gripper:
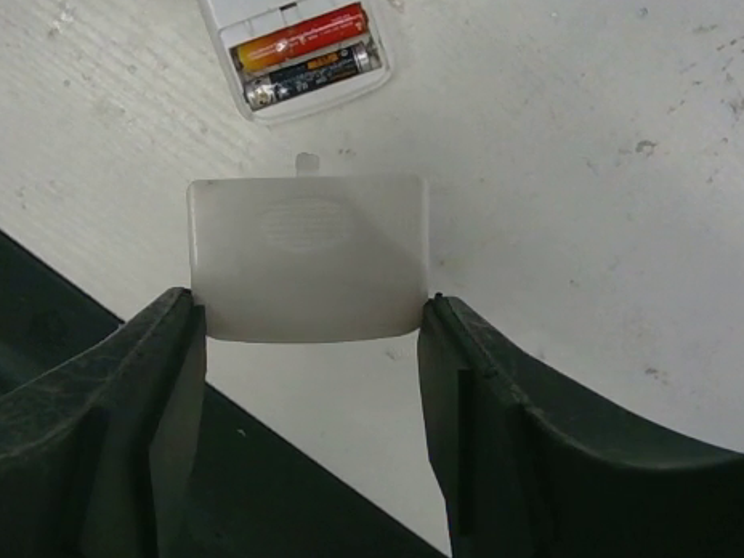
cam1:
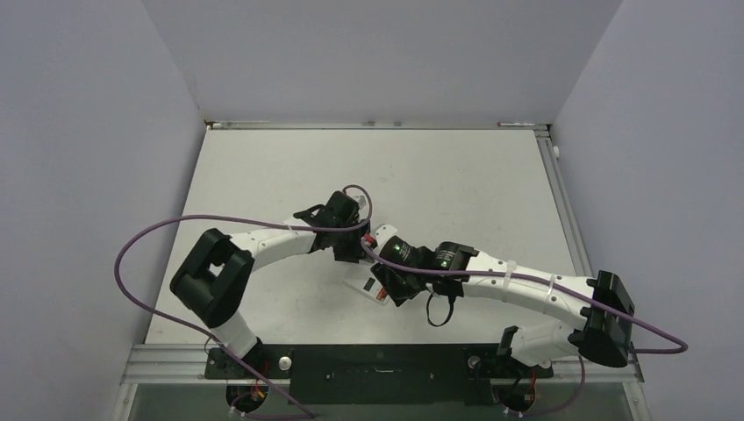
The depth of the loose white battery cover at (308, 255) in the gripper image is 14.1 centimetres.
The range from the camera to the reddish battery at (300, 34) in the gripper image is 22.2 centimetres.
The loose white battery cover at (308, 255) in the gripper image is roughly 4.8 centimetres across.
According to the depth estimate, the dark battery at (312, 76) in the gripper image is 22.8 centimetres from the camera.
